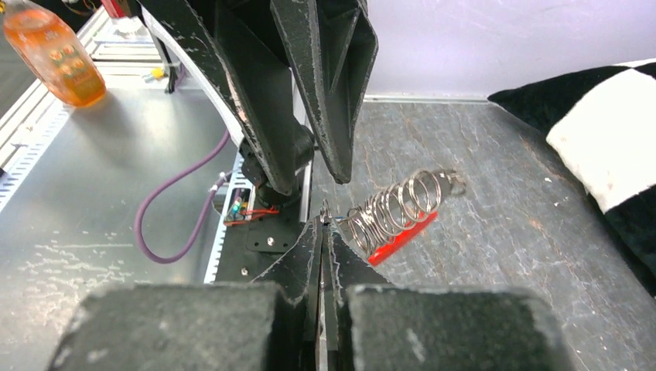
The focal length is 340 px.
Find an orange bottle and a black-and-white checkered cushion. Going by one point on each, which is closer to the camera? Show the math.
Orange bottle: pixel (42, 38), depth: about 52.8 cm
Black-and-white checkered cushion: pixel (591, 106), depth: about 46.4 cm
Comparison: 46.4 < 52.8
Closer to the camera: black-and-white checkered cushion
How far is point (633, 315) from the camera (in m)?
0.410
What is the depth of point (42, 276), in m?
0.440
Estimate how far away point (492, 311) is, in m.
0.032
